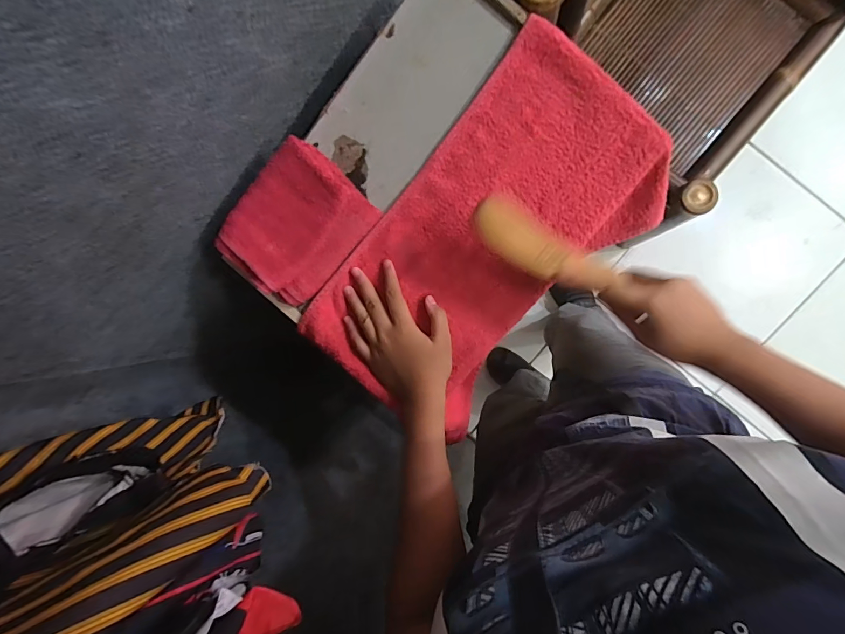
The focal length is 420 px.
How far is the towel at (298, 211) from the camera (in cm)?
44.9
